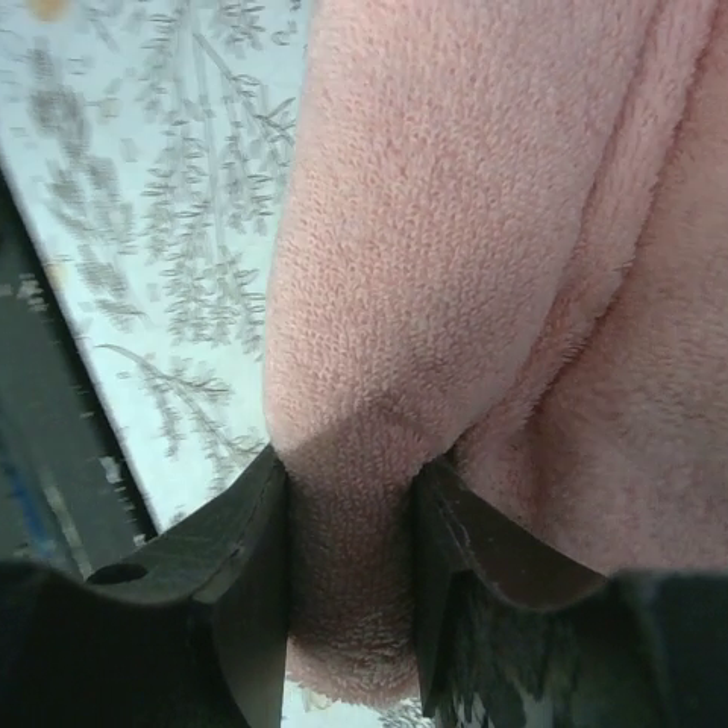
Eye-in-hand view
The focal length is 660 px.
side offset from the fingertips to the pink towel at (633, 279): 0.051 m right.
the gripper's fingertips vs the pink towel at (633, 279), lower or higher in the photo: Lower.
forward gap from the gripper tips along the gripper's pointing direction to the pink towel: 0.008 m.
